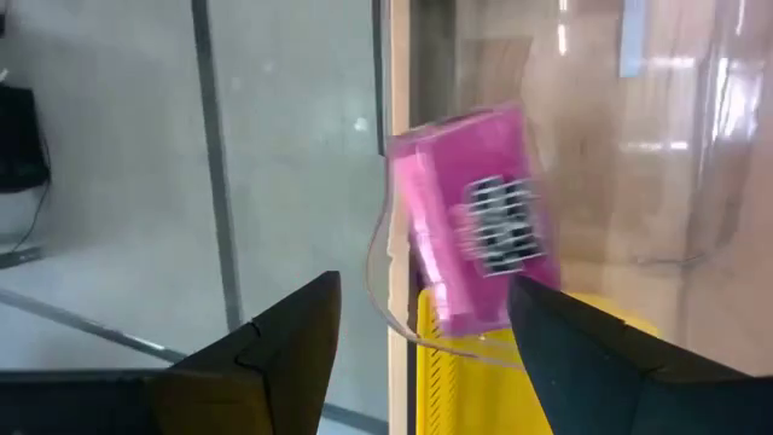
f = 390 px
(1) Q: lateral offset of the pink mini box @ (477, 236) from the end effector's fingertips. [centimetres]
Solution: 1.8 cm right
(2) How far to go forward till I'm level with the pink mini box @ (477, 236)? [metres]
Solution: 0.019 m
